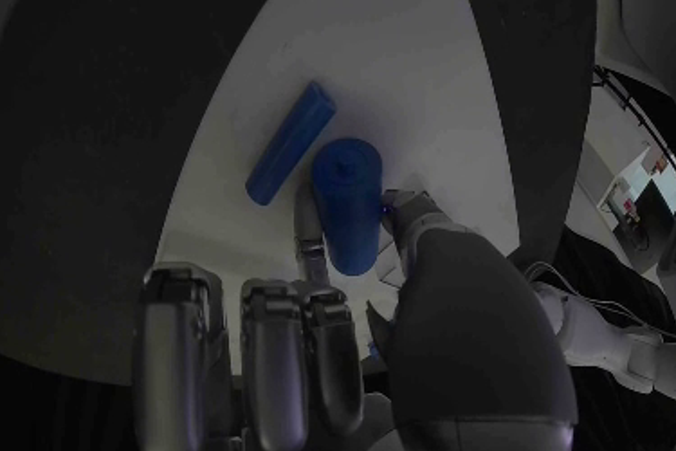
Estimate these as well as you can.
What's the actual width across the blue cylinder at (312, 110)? 14 millimeters
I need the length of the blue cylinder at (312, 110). 50 millimeters
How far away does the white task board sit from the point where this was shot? 78 millimeters
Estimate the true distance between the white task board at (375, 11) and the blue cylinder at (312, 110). 42 millimeters
